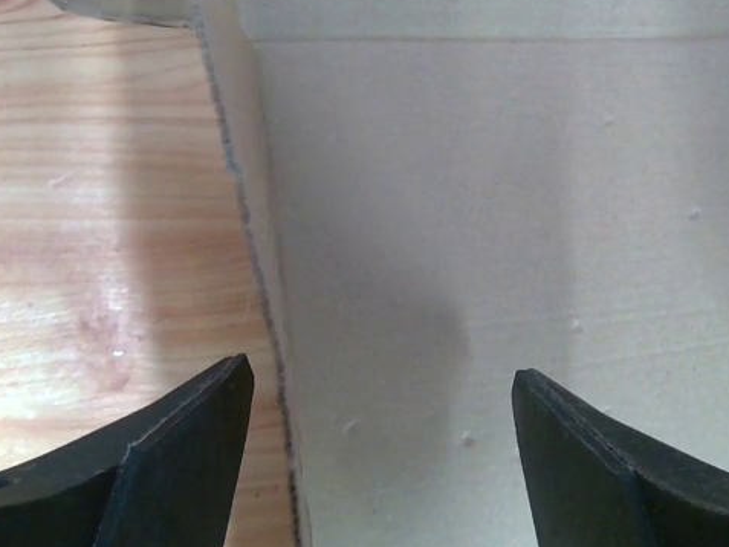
Input: what is distance of point <318, 540> to the camera
(Unit: mm)
Output: Approx. 206 mm
Input: What is the true 3D distance from point <179, 199> to point <590, 373> (mm)?
Output: Approx. 150 mm
Input: From the camera, how far is point <660, 333> (mm)?
Output: Approx. 209 mm
